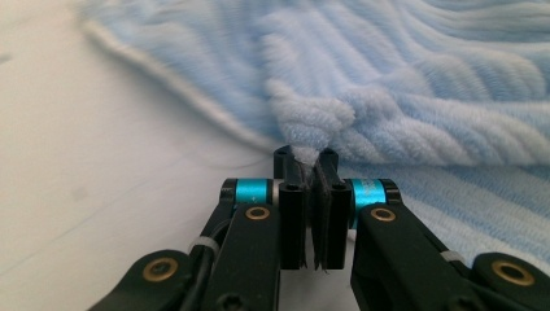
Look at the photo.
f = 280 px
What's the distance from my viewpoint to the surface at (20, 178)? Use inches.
I'd estimate 4.5in.
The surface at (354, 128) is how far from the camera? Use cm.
11.4cm, roughly.
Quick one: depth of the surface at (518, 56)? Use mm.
146mm.
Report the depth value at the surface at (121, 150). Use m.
The depth is 0.123m.
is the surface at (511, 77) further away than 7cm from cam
yep
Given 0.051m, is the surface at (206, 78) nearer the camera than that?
nope
